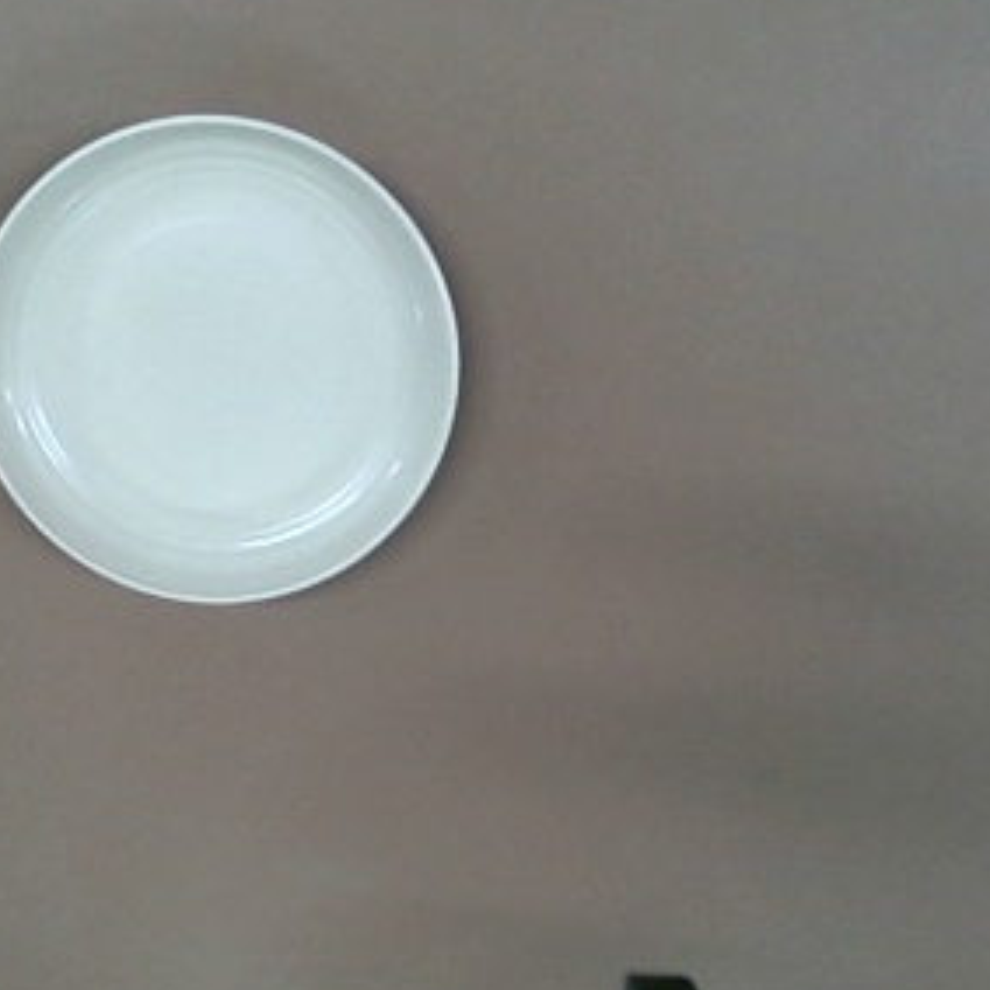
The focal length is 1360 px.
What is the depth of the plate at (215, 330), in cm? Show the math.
Actual size: about 19.9 cm
Edges: (211, 117), (211, 599)
Apparent size = 599 - 117 = 482 px
Distance = focal length * actual size / apparent size = 1360 * 19.9 / 482 = 56.1 cm
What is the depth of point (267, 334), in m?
0.561
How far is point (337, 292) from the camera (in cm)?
55.3
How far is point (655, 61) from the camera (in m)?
0.530
